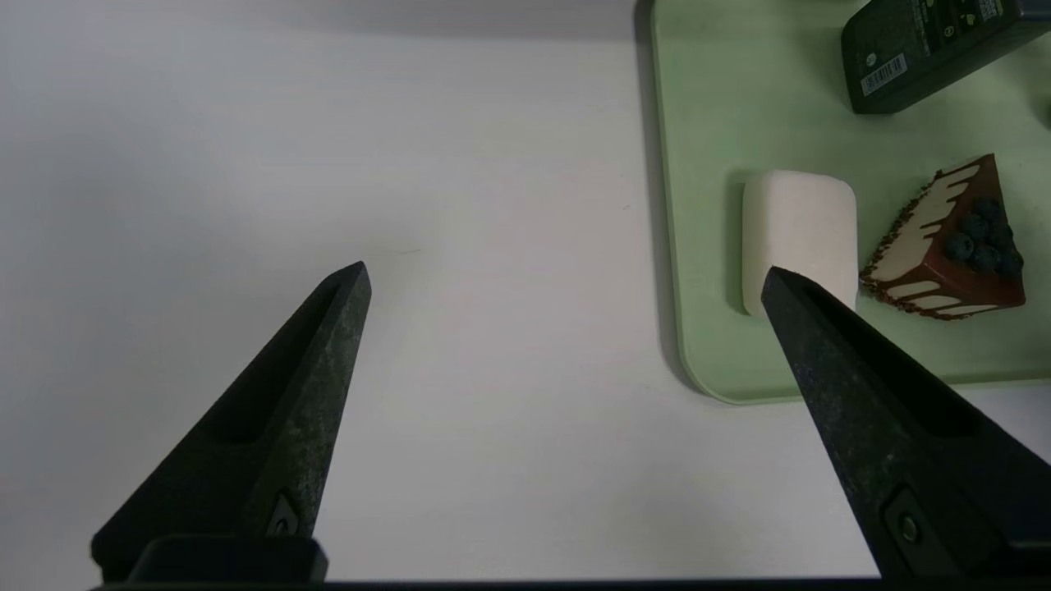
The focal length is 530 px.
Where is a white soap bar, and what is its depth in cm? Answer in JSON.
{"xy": [797, 208], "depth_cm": 29.7}
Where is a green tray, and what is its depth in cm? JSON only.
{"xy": [757, 116], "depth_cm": 33.3}
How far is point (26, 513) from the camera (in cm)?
24.6
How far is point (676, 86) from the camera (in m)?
0.327
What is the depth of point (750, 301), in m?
0.302
